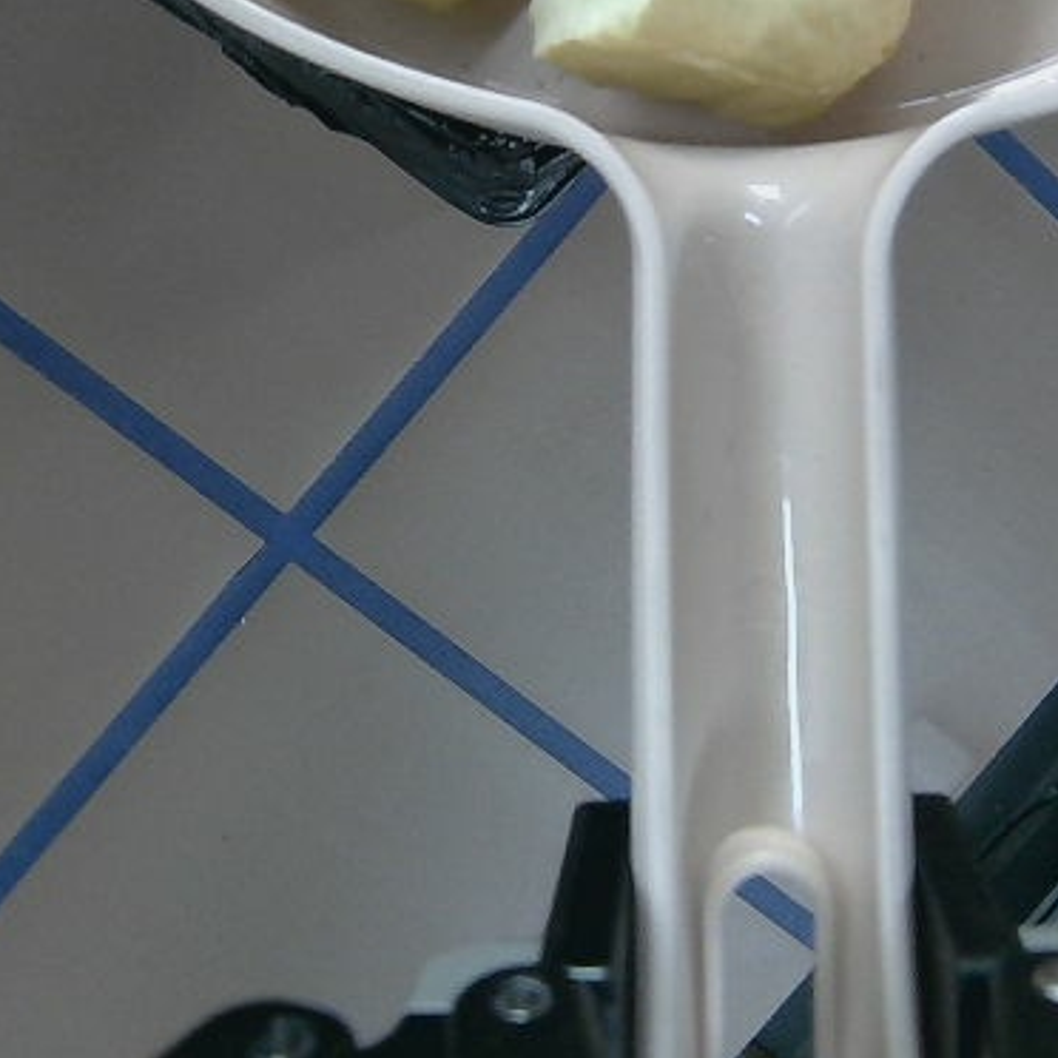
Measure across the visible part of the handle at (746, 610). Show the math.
Physical size ≈ 2.7 cm
Endpoints: (637, 610), (895, 610)
Size in pixels = 895 - 637 = 258 px
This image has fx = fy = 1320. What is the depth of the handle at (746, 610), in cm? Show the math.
Distance from the camera = focal length · physical size / size in pixels = 1320 · 2.7 / 258 = 13.8 cm
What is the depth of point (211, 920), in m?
0.416
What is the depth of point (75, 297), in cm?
38.3
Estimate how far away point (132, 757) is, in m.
0.405
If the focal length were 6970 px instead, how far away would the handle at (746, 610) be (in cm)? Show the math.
Distance from the camera = focal length · physical size / size in pixels = 6970 · 2.7 / 258 = 72.9 cm
